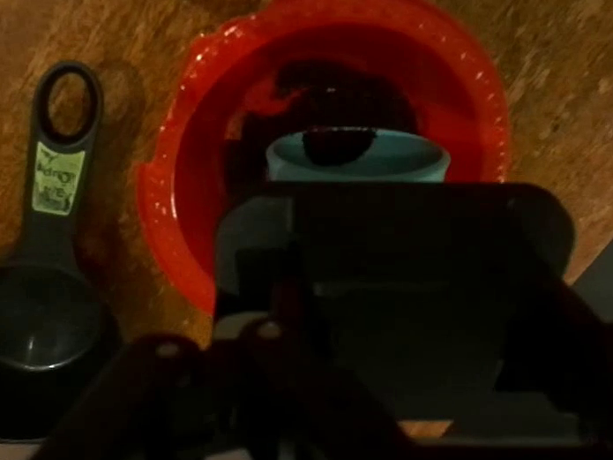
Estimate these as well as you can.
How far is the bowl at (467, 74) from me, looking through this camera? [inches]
9.6 inches.
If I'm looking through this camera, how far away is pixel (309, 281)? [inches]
5.7 inches.
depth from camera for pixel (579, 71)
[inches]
12.0 inches.
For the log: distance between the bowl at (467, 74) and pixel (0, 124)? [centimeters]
18.5 centimeters.
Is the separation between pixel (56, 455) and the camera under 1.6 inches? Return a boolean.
False
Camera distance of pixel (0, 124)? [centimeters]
25.8 centimeters.
